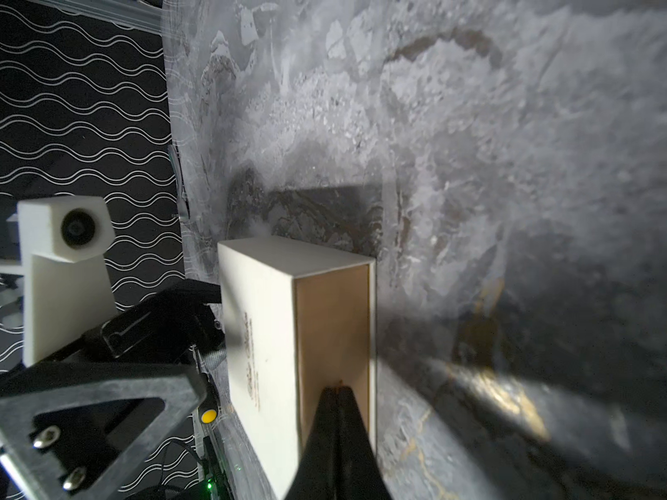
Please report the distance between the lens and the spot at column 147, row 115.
60.0 centimetres
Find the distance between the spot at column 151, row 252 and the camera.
63.6 centimetres
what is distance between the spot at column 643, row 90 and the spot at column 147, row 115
75.3 centimetres
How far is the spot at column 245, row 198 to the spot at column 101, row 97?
56.6 centimetres
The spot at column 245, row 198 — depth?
22.3 centimetres
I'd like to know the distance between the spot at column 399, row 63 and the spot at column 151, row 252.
69.8 centimetres
